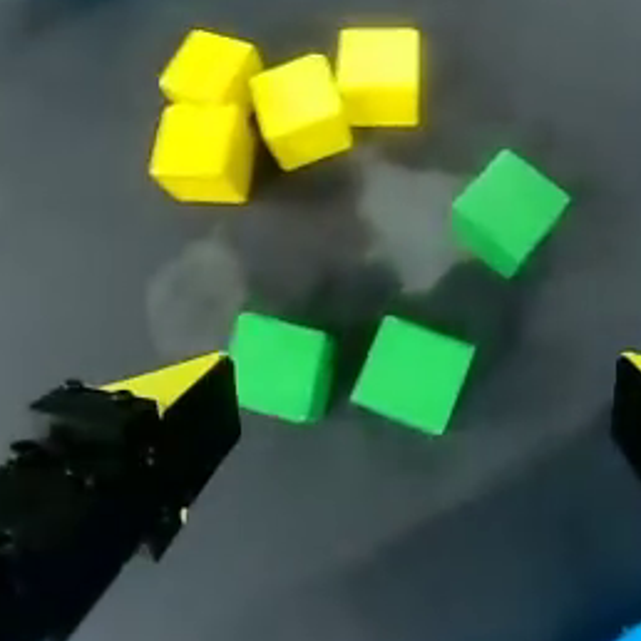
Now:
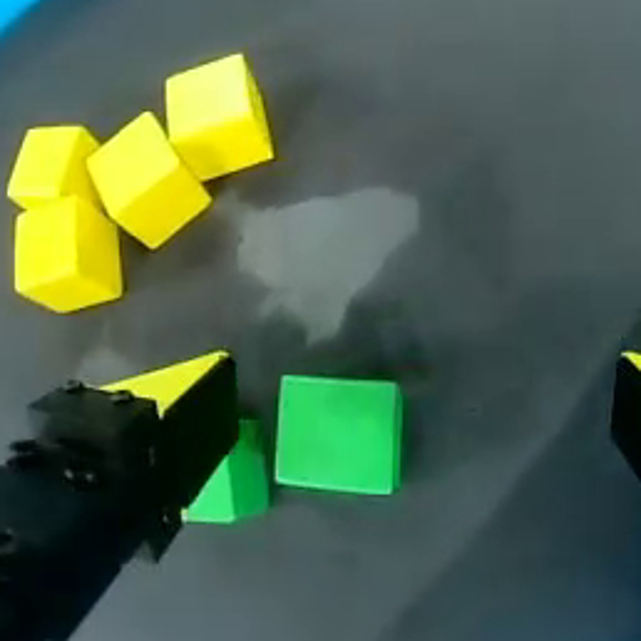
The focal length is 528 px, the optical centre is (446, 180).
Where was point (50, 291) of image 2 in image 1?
[182, 183]
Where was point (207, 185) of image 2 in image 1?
[353, 130]
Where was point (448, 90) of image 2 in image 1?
[577, 117]
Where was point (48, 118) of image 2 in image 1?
[214, 24]
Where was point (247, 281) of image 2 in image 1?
[362, 224]
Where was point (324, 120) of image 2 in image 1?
[467, 108]
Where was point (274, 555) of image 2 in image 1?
[312, 458]
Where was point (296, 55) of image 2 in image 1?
[451, 37]
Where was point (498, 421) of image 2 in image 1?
[534, 401]
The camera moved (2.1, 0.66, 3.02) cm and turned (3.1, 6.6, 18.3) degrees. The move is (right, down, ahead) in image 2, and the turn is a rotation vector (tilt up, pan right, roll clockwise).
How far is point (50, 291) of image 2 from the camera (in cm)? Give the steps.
Same point in image 1: (182, 183)
Lens distortion: too large to triangulate
Depth by eye ≈ 13.8 cm
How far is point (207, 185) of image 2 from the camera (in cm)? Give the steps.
Same point in image 1: (353, 130)
Lens distortion: too large to triangulate
Depth by eye ≈ 17.9 cm
